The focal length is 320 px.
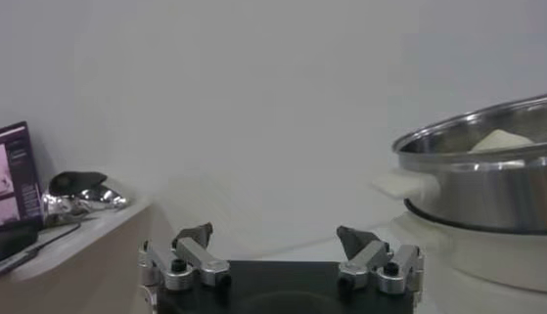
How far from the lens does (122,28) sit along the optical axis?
0.69 m

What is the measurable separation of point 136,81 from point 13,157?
0.34 meters

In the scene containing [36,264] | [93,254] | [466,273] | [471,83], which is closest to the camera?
[466,273]

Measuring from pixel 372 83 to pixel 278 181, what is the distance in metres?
0.29

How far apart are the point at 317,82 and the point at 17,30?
69.2 cm

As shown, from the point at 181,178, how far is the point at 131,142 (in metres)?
0.14

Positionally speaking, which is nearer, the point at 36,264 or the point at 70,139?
the point at 36,264

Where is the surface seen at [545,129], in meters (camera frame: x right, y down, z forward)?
(0.373, -0.038, 0.448)

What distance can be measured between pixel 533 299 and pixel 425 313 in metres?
0.16

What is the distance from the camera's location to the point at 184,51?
2.267 feet

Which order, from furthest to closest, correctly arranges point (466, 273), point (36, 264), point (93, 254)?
point (93, 254)
point (36, 264)
point (466, 273)

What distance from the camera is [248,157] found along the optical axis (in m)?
0.71

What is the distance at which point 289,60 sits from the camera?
2.229 feet

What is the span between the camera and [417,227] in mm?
354

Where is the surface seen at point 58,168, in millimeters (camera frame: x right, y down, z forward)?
(-507, 28, 737)

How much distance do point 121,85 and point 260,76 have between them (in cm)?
31.4

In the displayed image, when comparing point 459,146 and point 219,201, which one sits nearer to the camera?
point 459,146

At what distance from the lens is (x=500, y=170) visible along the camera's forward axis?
0.27m

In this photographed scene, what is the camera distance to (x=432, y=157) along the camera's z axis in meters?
0.31

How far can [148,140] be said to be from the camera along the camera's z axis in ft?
2.36

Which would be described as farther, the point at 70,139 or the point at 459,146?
the point at 70,139

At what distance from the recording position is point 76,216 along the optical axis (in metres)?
0.66

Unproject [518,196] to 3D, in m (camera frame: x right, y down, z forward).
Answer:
(0.196, 0.031, 0.262)
